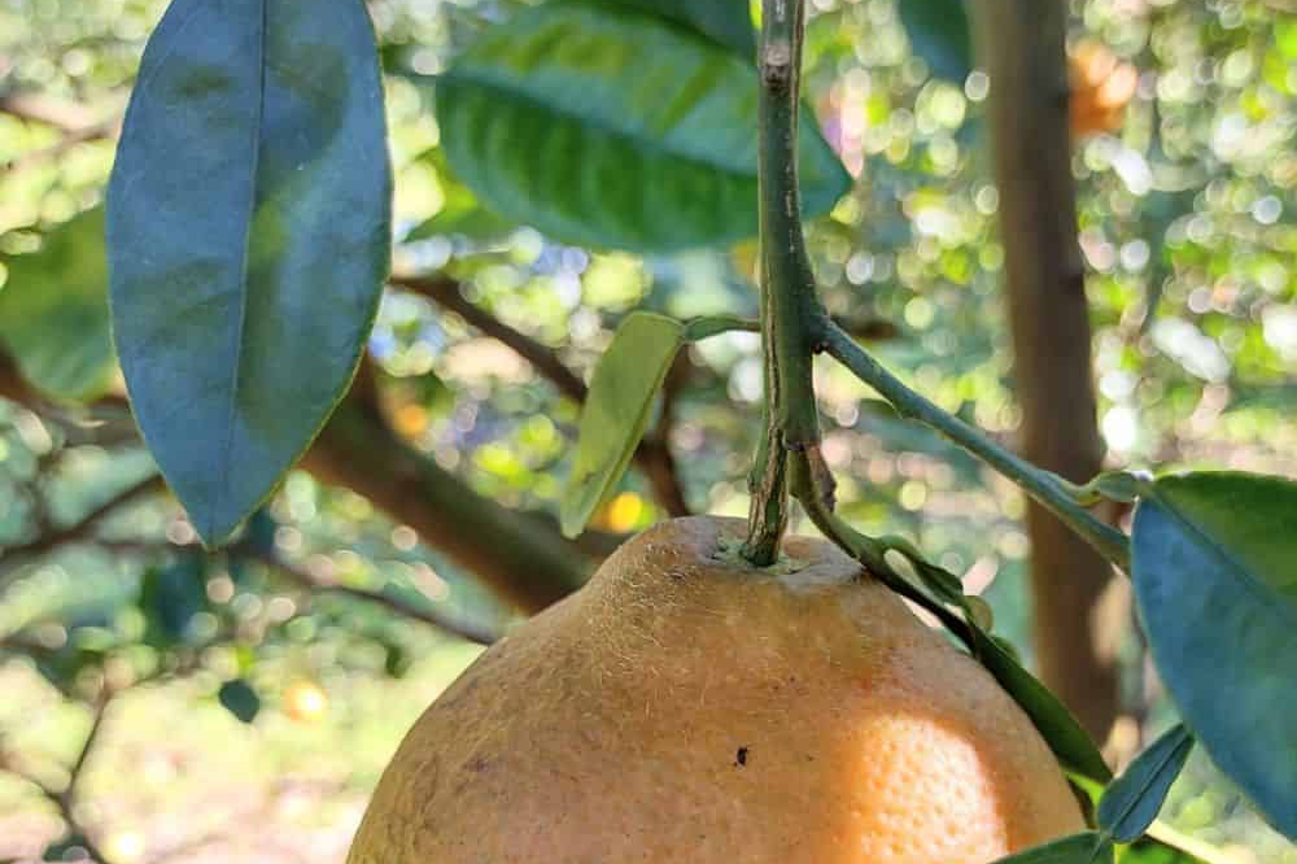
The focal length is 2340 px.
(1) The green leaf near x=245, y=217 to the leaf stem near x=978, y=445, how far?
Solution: 7.9 cm.
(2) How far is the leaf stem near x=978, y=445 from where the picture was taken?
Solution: 24.9 cm.
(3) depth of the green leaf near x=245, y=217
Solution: 23.5 cm.
